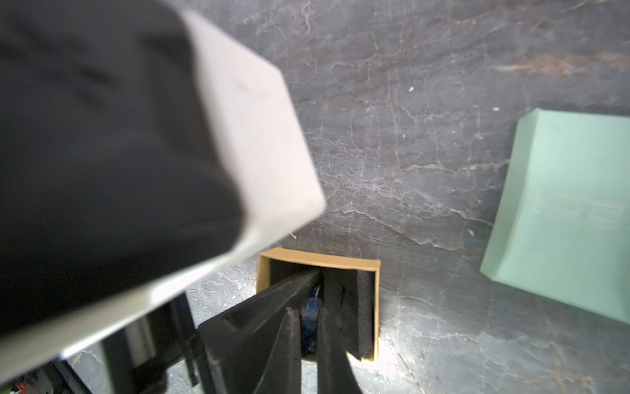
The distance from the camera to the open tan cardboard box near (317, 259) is 0.14 metres.
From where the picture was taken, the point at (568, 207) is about 0.10 metres away.
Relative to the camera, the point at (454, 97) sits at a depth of 0.13 metres.
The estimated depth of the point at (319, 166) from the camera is 0.16 metres.
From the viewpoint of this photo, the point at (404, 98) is 0.14 metres away.
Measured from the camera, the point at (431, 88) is 0.14 metres away.
